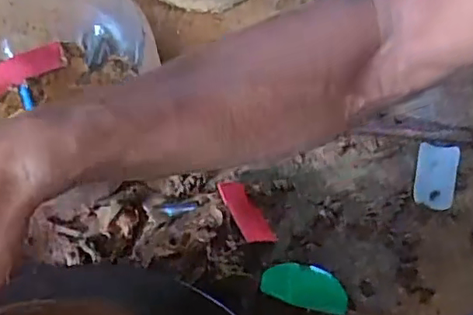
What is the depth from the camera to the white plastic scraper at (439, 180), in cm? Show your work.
Edges: (440, 144), (431, 209)
Physical size across the view ~ 6.8 cm
Size in the image = sqrt((440 - 431)**2 + (209 - 144)**2) = 66 px
Focal length ~ 580 px
Distance = focal length * physical size / size in the image = 580 * 6.8 / 66 = 59.8 cm
